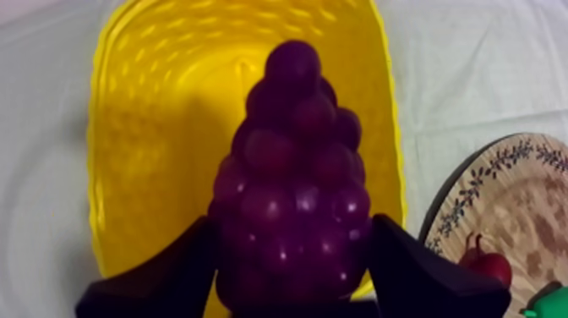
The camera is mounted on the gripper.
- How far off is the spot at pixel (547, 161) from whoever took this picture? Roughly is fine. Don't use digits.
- twenty-nine centimetres
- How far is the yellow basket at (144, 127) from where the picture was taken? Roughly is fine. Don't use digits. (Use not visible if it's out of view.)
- twenty-five centimetres
